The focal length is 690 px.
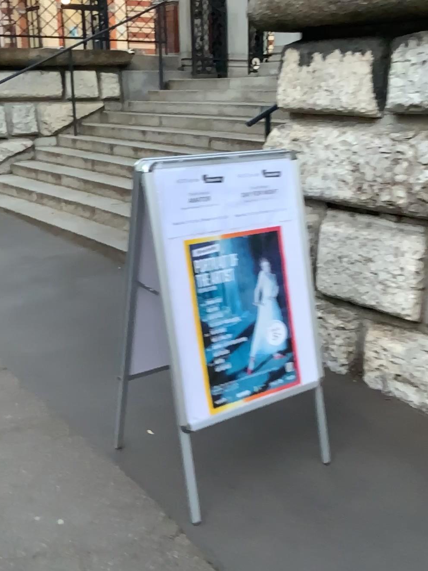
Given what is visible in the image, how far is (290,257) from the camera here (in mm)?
2414

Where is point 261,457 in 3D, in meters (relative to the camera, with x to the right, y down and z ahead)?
(0.18, 0.66, 2.64)

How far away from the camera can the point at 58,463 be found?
2614 millimetres

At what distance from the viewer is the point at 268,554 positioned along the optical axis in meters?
2.13

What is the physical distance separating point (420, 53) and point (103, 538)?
87.6 inches

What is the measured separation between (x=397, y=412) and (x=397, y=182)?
1009 mm

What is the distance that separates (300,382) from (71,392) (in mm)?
1204

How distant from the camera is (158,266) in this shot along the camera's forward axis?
2175mm

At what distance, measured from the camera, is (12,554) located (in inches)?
84.1

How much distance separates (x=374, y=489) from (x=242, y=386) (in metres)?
0.61

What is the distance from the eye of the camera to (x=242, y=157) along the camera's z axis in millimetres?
2384

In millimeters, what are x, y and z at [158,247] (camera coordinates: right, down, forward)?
(-174, -119, 2165)

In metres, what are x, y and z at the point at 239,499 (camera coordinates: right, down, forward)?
(0.09, 0.74, 2.39)

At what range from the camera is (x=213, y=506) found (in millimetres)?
2361

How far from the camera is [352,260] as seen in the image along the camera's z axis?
326 centimetres

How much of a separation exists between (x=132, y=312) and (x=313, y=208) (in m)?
1.35

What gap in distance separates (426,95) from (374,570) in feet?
6.05

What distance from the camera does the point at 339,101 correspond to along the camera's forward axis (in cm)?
321
